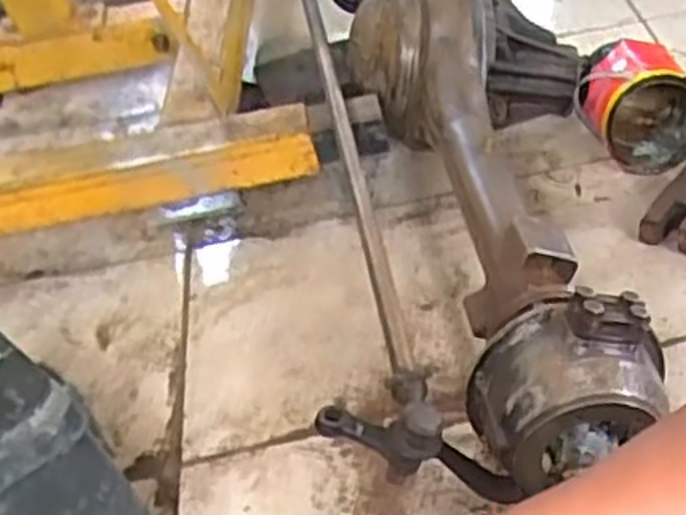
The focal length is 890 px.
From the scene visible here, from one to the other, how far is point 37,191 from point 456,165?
491 millimetres

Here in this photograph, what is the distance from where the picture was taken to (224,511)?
1.00 metres

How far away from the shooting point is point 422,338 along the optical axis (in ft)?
3.67

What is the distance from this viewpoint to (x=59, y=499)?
0.87 meters

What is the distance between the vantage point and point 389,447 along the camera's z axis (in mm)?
795

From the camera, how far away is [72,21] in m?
1.46

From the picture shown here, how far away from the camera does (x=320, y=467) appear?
1.00 metres

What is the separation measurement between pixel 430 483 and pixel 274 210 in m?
0.55

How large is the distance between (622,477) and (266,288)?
0.97 m

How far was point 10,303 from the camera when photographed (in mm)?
1313

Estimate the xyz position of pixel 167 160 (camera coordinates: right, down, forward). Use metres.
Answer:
(-0.196, -0.111, 1.214)

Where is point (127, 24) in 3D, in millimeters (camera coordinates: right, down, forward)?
(-287, -329, 1493)

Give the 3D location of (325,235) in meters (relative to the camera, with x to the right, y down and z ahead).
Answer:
(-0.014, -0.026, 1.297)

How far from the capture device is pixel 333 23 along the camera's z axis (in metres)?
1.70

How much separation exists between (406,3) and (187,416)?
595mm

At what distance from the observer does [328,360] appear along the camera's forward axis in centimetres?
114.7

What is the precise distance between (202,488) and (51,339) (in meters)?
0.34
